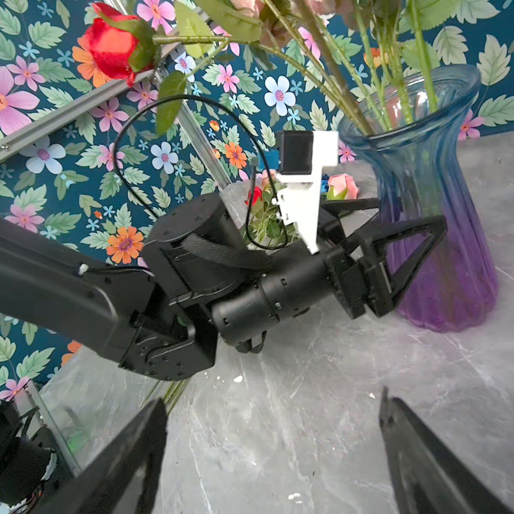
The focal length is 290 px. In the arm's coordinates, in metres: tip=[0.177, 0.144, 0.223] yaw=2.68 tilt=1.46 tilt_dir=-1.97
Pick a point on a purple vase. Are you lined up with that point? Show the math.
Purple vase: pixel (449, 300)
Where the gripper would land if lowered straight down: below the image
Offset right in the image ≈ 0.109 m
Offset up in the image ≈ 0.157 m
Image right, in the arm's axes = (cos(yaw), sin(yaw)) = (cos(2.68), sin(2.68)) = (-0.895, 0.445)
Image up, in the arm's axes = (-sin(yaw), cos(yaw)) = (-0.445, -0.895)
Move = offset right × image right + offset up × image up = 0.109 × (-0.895, 0.445) + 0.157 × (-0.445, -0.895) = (-0.167, -0.092) m
Target = tip + move = (0.177, 0.144) + (-0.167, -0.092) = (0.010, 0.052) m
Distance to move = √((-0.167)² + (-0.092)²) = 0.191 m
Lined up (within 0.02 m)? 0.191 ≥ 0.02, so no
